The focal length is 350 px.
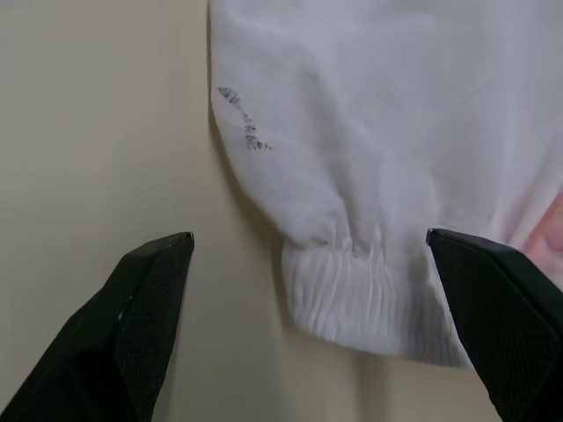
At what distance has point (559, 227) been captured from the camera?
0.116m

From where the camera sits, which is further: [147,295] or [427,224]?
[427,224]

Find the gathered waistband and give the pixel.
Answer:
[369, 294]

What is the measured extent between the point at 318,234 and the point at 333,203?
0.033 ft

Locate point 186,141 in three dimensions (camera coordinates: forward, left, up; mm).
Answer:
(103, 27, 20)

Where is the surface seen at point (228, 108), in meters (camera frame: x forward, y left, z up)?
(0.097, 0.014, 0.028)

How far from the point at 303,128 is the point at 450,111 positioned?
0.188 ft

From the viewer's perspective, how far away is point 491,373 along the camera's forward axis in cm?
7.3

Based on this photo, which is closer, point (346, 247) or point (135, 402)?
point (135, 402)

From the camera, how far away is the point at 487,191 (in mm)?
114

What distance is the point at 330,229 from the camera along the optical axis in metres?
0.097

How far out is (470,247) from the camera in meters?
0.080

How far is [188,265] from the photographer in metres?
0.096

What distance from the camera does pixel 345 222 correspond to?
9.9 cm

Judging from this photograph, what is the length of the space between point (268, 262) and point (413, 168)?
56 millimetres

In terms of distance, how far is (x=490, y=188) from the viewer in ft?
0.373

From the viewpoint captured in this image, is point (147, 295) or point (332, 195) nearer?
point (147, 295)

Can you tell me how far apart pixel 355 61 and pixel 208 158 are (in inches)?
2.29
